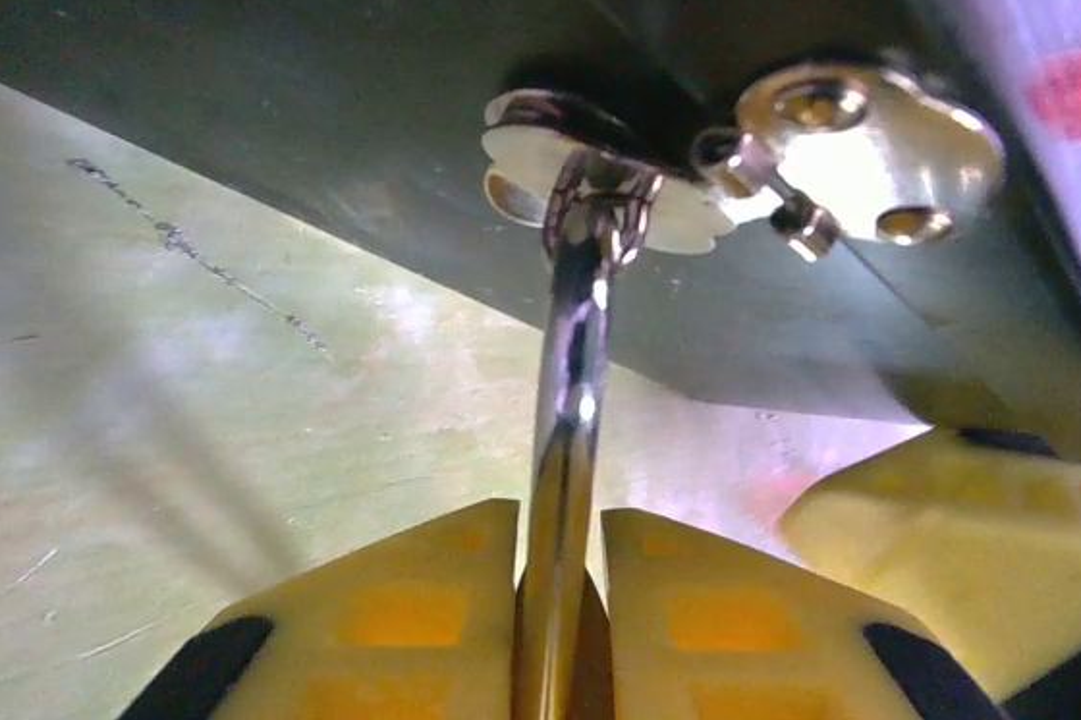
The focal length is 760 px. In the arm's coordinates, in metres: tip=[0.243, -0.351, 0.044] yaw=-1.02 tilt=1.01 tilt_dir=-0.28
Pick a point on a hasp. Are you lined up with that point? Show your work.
Hasp: at (601, 172)
Going straight down, the gripper lands at: (412, 465)
Offset right in the image ≈ -0.027 m (measured parallel to the ground, though from here the point appears right of the landing spot)
Offset up in the image ≈ 0.033 m
Image right, in the arm's axes = (cos(yaw), sin(yaw)) = (cos(-1.02), sin(-1.02)) = (0.523, -0.852)
Image up, in the arm's axes = (-sin(yaw), cos(yaw)) = (0.852, 0.523)
Move = offset right × image right + offset up × image up = -0.027 × (0.523, -0.852) + 0.033 × (0.852, 0.523) = (0.014, 0.040) m
Goal = tip + move = (0.243, -0.351) + (0.014, 0.040) = (0.257, -0.311) m
Distance to move = √(0.014² + 0.040²) = 0.042 m
Lined up (within 0.02 m)? 0.042 ≥ 0.02, so no
